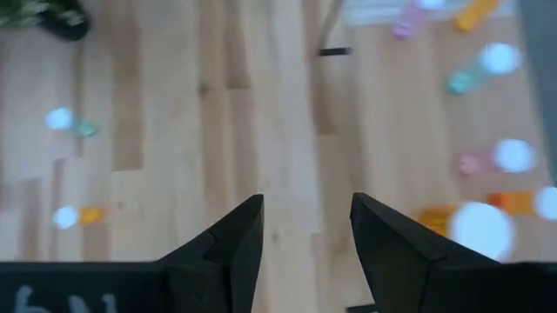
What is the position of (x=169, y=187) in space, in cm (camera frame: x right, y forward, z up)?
(-16.8, 41.9, -4.3)

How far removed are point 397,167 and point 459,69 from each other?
0.134 m

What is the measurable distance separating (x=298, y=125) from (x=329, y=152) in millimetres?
63

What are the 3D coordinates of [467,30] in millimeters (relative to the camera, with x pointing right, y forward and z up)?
(209, 315, 145)

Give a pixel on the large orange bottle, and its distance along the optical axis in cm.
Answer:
[483, 228], 21.4 cm

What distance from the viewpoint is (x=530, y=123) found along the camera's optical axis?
300 mm

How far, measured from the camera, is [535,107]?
303 mm

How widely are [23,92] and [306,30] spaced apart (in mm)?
454

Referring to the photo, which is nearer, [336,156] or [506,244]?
[506,244]

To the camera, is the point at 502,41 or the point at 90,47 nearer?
the point at 502,41

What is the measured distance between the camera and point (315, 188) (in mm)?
428

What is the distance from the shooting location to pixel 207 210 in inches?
16.38

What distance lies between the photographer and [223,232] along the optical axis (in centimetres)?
7.2

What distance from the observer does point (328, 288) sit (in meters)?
0.407

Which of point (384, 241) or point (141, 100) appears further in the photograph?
point (141, 100)

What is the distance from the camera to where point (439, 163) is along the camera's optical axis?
0.288 meters

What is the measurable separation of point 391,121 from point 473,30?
14.9cm

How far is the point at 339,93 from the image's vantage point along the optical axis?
45.3cm
